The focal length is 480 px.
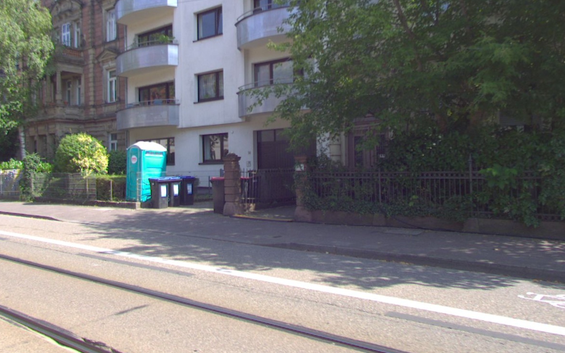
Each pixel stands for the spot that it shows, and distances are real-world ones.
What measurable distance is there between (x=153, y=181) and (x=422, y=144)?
31.5 ft

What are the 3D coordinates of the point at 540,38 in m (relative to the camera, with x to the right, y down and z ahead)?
(5.34, -2.80, 10.31)

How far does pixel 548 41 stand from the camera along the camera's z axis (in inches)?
367

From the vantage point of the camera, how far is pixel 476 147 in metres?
10.0

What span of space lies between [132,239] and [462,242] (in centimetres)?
672

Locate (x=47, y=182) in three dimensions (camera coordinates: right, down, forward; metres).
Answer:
(-10.41, 0.26, 20.49)

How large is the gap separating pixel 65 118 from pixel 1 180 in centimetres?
593

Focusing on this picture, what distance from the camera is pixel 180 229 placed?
11863 millimetres

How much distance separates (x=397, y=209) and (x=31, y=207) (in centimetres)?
1468

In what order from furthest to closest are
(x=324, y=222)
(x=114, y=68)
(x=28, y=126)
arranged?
(x=28, y=126), (x=114, y=68), (x=324, y=222)

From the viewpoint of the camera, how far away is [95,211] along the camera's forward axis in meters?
16.4

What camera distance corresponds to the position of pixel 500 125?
10.1m

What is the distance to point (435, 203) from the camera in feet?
34.5

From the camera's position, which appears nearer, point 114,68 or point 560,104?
point 560,104

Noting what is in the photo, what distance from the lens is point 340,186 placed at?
38.8ft

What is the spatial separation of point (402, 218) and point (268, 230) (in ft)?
9.80

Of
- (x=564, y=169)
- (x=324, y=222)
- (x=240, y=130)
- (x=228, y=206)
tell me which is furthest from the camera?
(x=240, y=130)

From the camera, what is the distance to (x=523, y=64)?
29.8 ft

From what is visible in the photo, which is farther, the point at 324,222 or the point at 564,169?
the point at 324,222

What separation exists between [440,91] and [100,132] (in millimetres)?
22427

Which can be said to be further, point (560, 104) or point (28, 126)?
point (28, 126)

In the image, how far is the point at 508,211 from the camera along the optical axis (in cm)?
965

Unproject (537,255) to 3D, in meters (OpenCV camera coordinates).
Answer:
(3.81, 1.15, 7.54)
